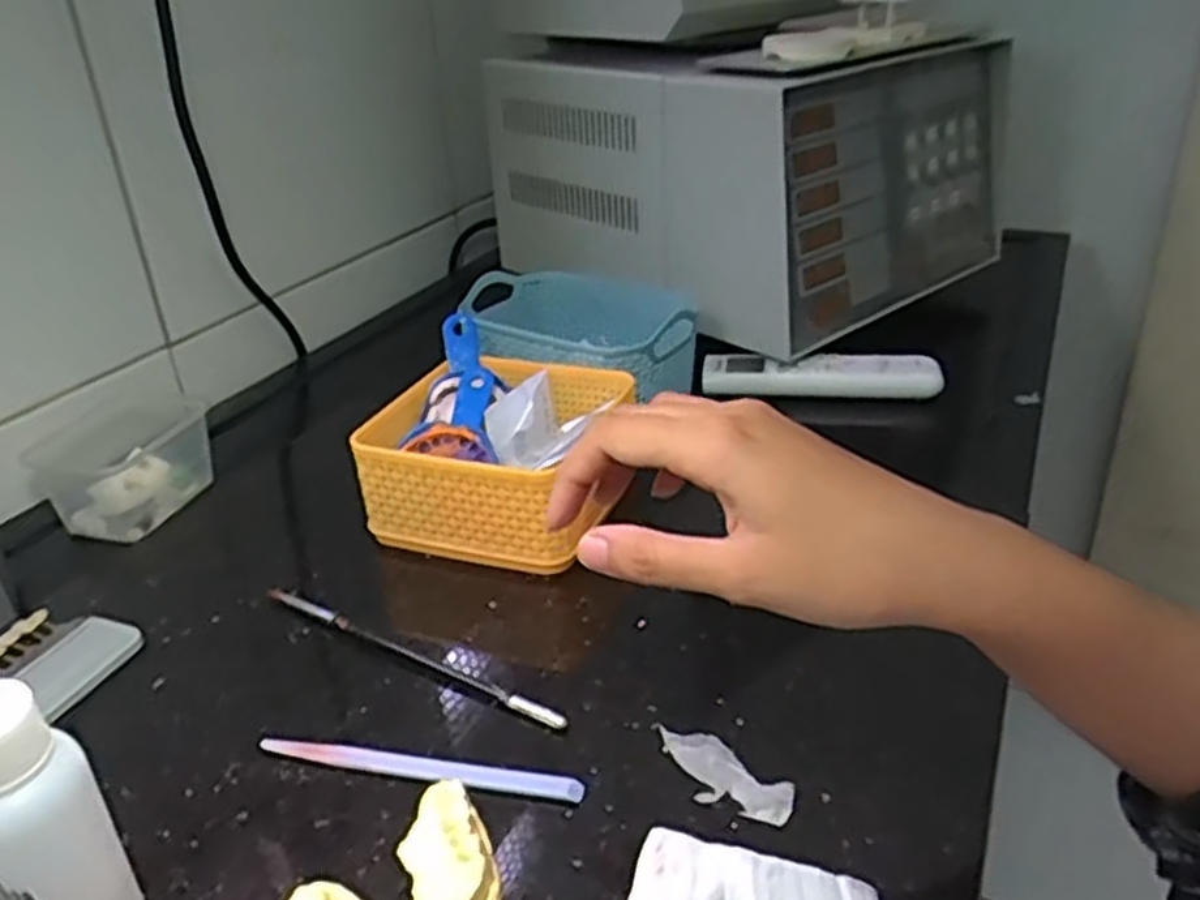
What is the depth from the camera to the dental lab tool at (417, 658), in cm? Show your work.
Edge pixels: (269, 590), (566, 726)
Actual size parallel to the image plane ≈ 15.6 cm
Size in the image = sqrt((566 - 269)^2 + (726 - 590)^2) = 327 px
Focal length ≈ 940 px
Depth = focal length * actual size / size in the image = 940 * 15.6 / 327 = 44.8 cm
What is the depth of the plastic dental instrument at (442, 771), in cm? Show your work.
Edge pixels: (259, 744), (585, 791)
Actual size parallel to the image plane ≈ 13.6 cm
Size in the image = sqrt((585 - 259)^2 + (791 - 744)^2) = 329 px
Depth = focal length * actual size / size in the image = 940 * 13.6 / 329 = 38.9 cm
